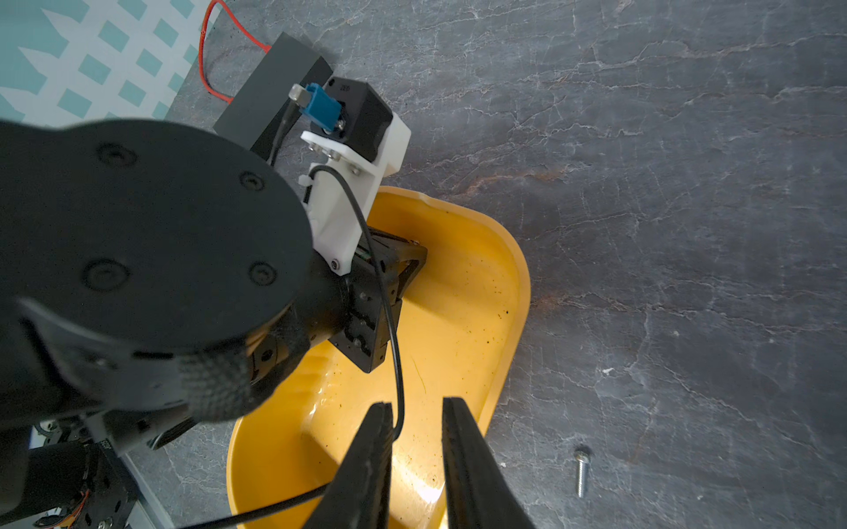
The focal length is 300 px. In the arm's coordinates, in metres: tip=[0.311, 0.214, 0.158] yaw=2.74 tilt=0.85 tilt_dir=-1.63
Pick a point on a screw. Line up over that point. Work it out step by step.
Screw: at (583, 458)
Going straight down, the gripper lands at: (485, 391)
Offset right in the picture ≈ 0.060 m
Offset up in the picture ≈ -0.034 m
Picture right, in the arm's axes = (cos(yaw), sin(yaw)) = (cos(2.74), sin(2.74)) = (-0.920, 0.391)
Picture up, in the arm's axes = (-sin(yaw), cos(yaw)) = (-0.391, -0.920)
Move = offset right · picture right + offset up · picture up = 0.060 · (-0.920, 0.391) + (-0.034) · (-0.391, -0.920) = (-0.042, 0.055) m
Target = tip + move = (0.311, 0.214) + (-0.042, 0.055) = (0.269, 0.269) m
Distance to move = √((-0.042)² + 0.055²) = 0.069 m
Lined up before the move (within 0.02 m)? 0.069 ≥ 0.02, so no
